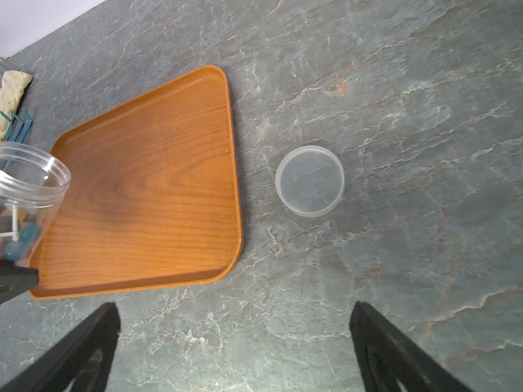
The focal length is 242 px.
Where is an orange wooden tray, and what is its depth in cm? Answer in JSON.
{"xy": [148, 196], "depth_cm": 27.8}
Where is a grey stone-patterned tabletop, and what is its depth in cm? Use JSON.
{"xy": [447, 120], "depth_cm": 18.0}
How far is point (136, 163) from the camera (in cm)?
30.1
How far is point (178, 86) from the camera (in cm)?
30.2
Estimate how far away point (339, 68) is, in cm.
22.7
